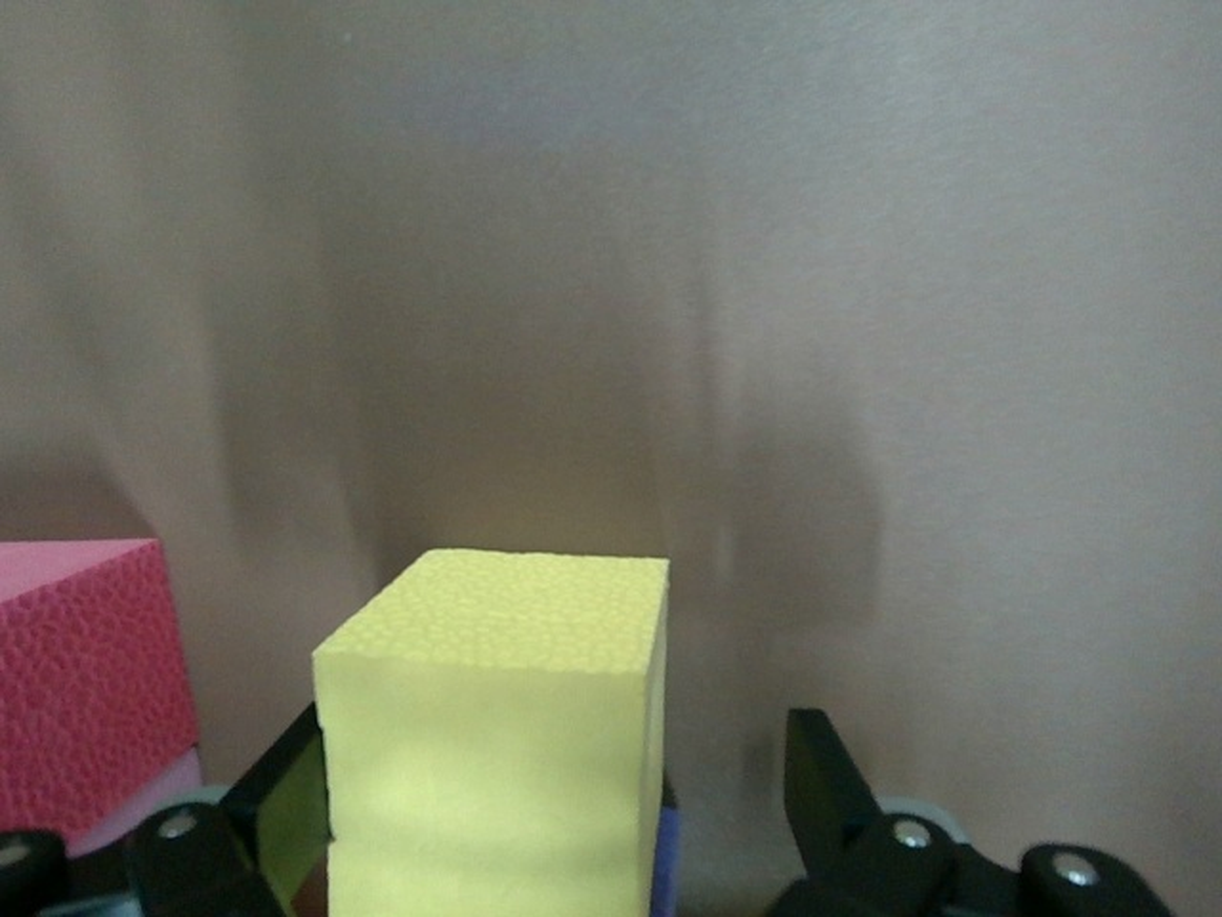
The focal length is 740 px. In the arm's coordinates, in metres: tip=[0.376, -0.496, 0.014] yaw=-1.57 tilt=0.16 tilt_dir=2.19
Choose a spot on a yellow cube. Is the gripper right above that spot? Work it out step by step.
Yellow cube: at (499, 747)
Going straight down, the gripper lands at: (570, 746)
Error right in the image ≈ -0.005 m
Error up in the image ≈ 0.020 m
Image right, in the arm's axes = (cos(yaw), sin(yaw)) = (cos(-1.57), sin(-1.57)) = (0.001, -1.000)
Image up, in the arm's axes = (-sin(yaw), cos(yaw)) = (1.000, 0.001)
Move = error right * image right + error up * image up = -0.005 * (0.001, -1.000) + 0.020 * (1.000, 0.001) = (0.020, 0.005) m
Target = tip + move = (0.376, -0.496) + (0.020, 0.005) = (0.396, -0.491) m
Distance to move = sqrt(0.020^2 + 0.005^2) = 0.021 m
Lined up (within 0.02 m)? 0.021 >= 0.02, so no
